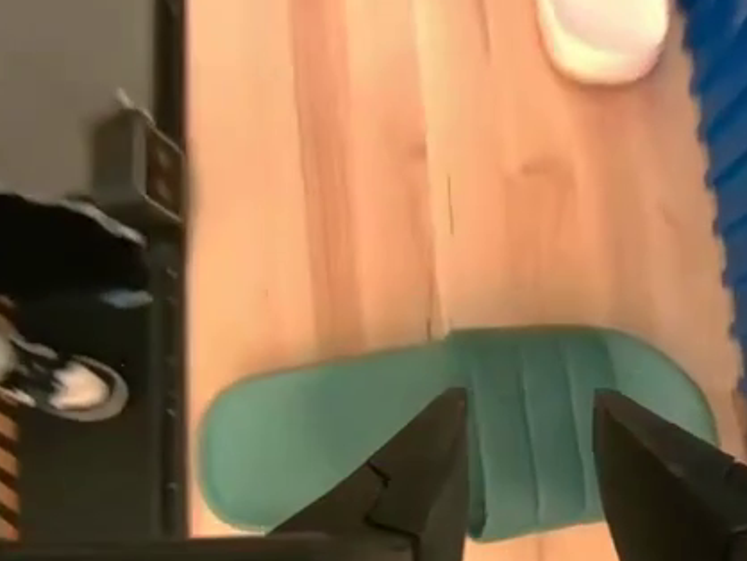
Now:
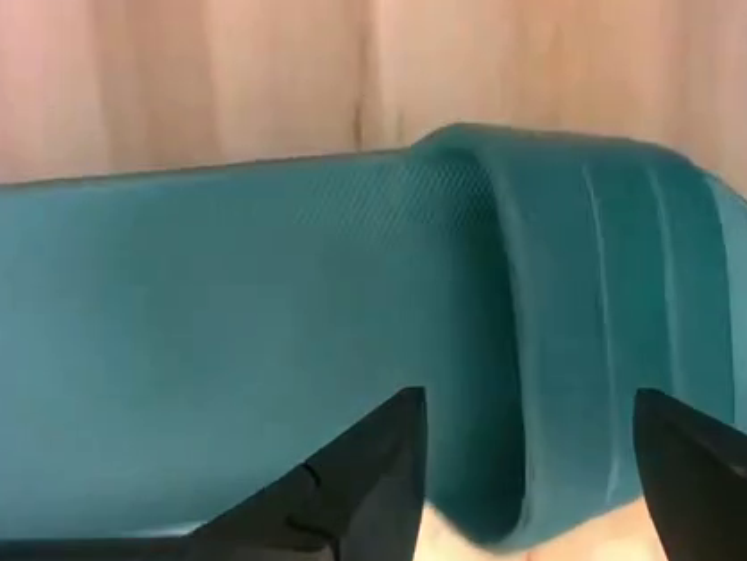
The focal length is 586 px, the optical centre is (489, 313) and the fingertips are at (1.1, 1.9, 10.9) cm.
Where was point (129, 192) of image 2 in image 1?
[325, 366]
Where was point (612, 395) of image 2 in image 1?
[536, 465]
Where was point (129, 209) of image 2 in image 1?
[324, 374]
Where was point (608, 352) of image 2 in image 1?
[532, 440]
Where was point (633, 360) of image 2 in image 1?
[551, 438]
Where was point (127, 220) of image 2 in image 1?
[323, 378]
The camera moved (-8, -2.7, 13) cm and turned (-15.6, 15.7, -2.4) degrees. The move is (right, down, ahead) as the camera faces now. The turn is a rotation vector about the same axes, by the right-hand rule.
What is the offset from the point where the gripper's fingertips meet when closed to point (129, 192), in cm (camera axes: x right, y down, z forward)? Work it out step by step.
In image 1: (325, 366)
Lens distortion: small
Corrected for the turn = (325, 366) rotated by (15.6, -15.7, 2.4) degrees = (128, 189)
Shift in y = 189 - 192 = -3 px, too small to triangulate
Depth: about 12.4 cm
Right of the camera = (x - centre x) * depth / focal length = (129 - 489) * 12.4 / 586 = -7.6 cm
Down from the camera = (y - centre y) * depth / focal length = (192 - 313) * 12.4 / 586 = -2.6 cm
From the fingertips = (right, down, depth) - fingertips = (-7.6, -2.6, 12.4) - (1.1, 1.9, 10.9) = (-8.7, -4.5, 1.5) cm
Between the fingers? no
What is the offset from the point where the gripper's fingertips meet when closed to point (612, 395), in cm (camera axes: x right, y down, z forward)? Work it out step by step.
In image 1: (536, 465)
Lens distortion: small
Corrected for the turn = (536, 465) rotated by (15.6, -15.7, 2.4) degrees = (371, 301)
Shift in x = 371 - 612 = -241 px
Pixels from centre = 371 - 489 = -118 px
Depth = (focal length * move right - pixels from centre * move ahead) / shift = (586 * (-8) - (-118) * 13) / (-241) = (-4688 - (-1534)) / (-241) = -3154 / (-241) = 13.1 cm
Right of the camera = (x - centre x) * depth / focal length = (612 - 489) * 13.1 / 586 = 2.7 cm
Down from the camera = (y - centre y) * depth / focal length = (395 - 313) * 13.1 / 586 = 1.8 cm
From the fingertips = (right, down, depth) - fingertips = (2.7, 1.8, 13.1) - (1.1, 1.9, 10.9) = (1.6, -0.1, 2.2) cm
Between the fingers? no
